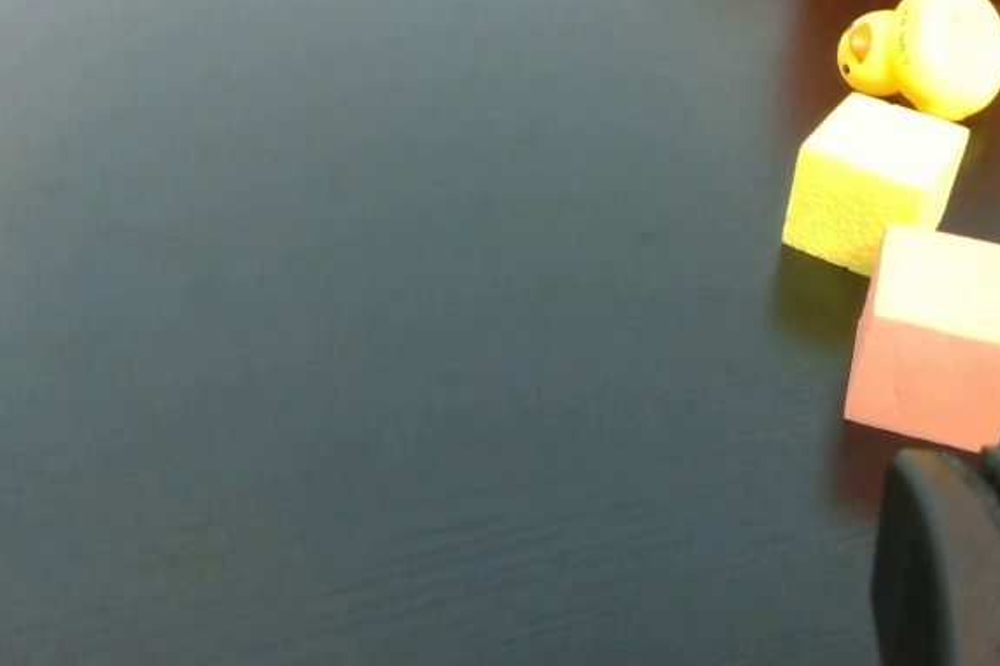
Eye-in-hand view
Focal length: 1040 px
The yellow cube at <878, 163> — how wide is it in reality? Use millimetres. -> 43 millimetres
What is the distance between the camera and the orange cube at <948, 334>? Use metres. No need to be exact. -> 0.22 metres
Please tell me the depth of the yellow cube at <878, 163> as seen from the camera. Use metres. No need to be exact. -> 0.27 metres
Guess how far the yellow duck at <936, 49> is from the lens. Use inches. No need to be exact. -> 13 inches
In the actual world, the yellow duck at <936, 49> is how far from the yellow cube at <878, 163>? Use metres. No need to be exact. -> 0.07 metres
